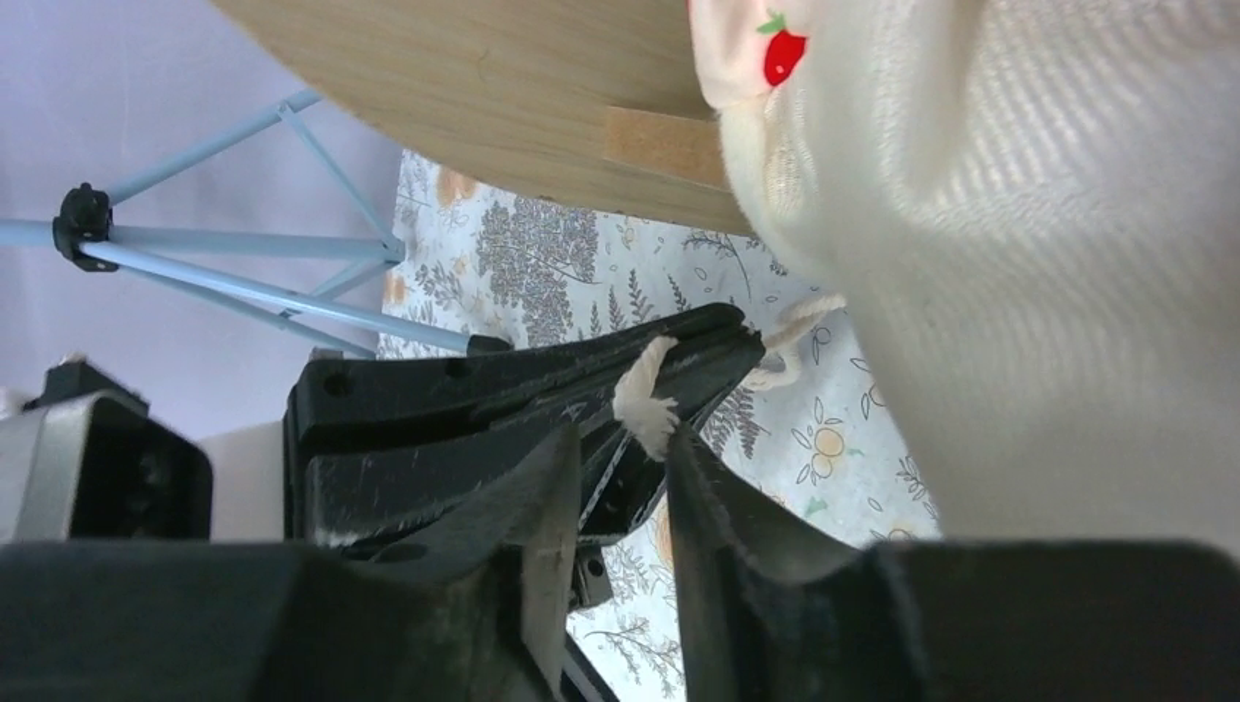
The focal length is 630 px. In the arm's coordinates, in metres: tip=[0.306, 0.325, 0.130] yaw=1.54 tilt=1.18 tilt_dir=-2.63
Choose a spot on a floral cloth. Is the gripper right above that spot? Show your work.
Floral cloth: at (531, 271)
Where the gripper would land: (892, 415)
Error right in the image ≈ -0.247 m
Error up in the image ≈ 0.085 m
Image right, in the arm's axes = (cos(yaw), sin(yaw)) = (cos(1.54), sin(1.54)) = (0.031, 1.000)
Image up, in the arm's axes = (-sin(yaw), cos(yaw)) = (-1.000, 0.031)
Move = error right × image right + error up × image up = -0.247 × (0.031, 1.000) + 0.085 × (-1.000, 0.031) = (-0.093, -0.244) m
Goal = tip + move = (0.306, 0.325) + (-0.093, -0.244) = (0.213, 0.081) m
Length of the move = √((-0.093)² + (-0.244)²) = 0.261 m
Lined up (within 0.02 m)? 0.261 ≥ 0.02, so no
